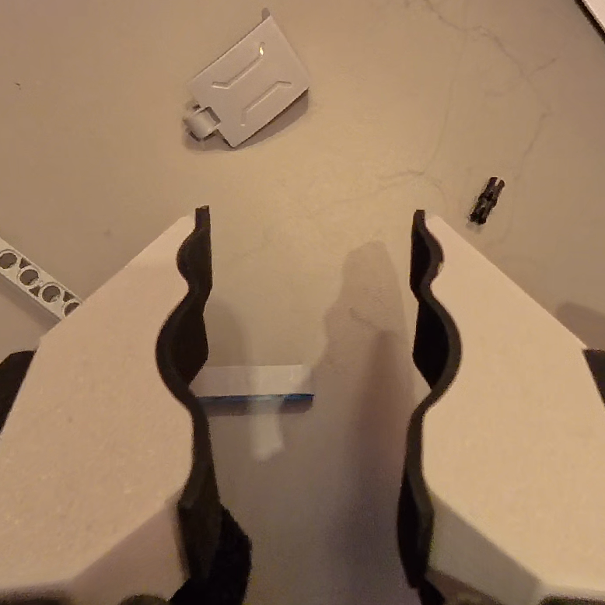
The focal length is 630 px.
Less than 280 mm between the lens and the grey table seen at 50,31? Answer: yes
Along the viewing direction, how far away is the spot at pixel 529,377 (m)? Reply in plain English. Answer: Measured from the camera, the spot at pixel 529,377 is 0.087 m away.
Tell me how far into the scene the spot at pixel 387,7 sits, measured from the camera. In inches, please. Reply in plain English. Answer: The distance from the camera to the spot at pixel 387,7 is 8.5 in.
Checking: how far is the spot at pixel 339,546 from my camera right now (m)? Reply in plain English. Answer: Relative to the camera, the spot at pixel 339,546 sits at a depth of 0.161 m.
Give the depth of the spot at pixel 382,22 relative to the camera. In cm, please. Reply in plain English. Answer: The estimated depth of the spot at pixel 382,22 from the camera is 21.4 cm.
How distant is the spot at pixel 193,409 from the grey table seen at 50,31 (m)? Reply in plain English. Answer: Going straight from the grey table seen at 50,31 to the spot at pixel 193,409 covers 0.177 m.
